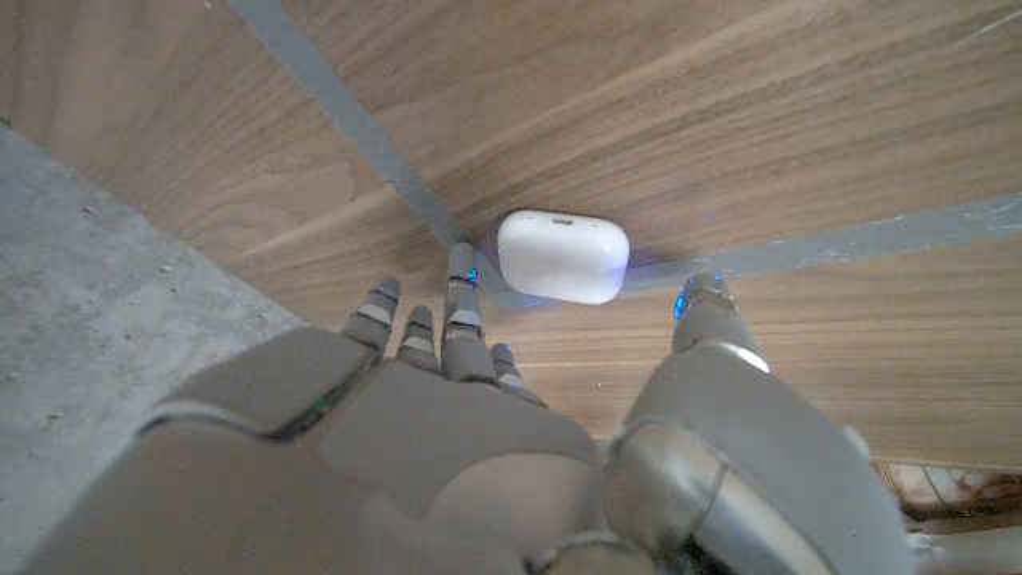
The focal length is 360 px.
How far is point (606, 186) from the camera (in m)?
0.145
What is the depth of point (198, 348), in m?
0.274
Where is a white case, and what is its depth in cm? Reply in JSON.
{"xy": [562, 249], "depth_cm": 15.3}
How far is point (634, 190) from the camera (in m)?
0.144
